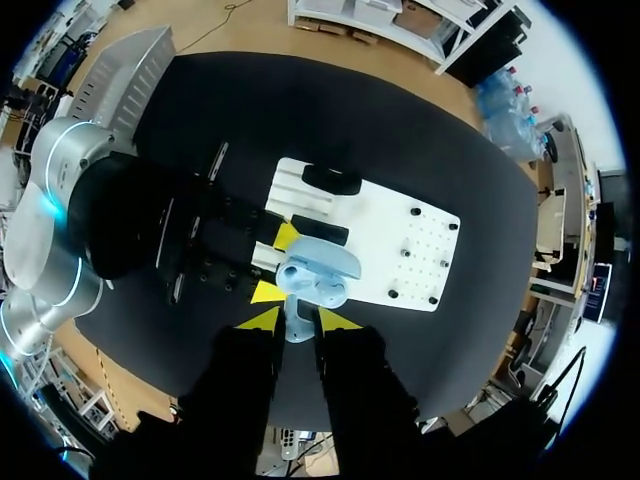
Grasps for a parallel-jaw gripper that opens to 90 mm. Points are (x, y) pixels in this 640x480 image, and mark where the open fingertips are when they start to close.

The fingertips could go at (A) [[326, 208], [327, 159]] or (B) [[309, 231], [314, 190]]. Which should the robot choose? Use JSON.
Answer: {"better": "A", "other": "finger_hits_object"}

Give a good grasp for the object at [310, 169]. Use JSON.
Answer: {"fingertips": [[323, 202], [333, 165]]}

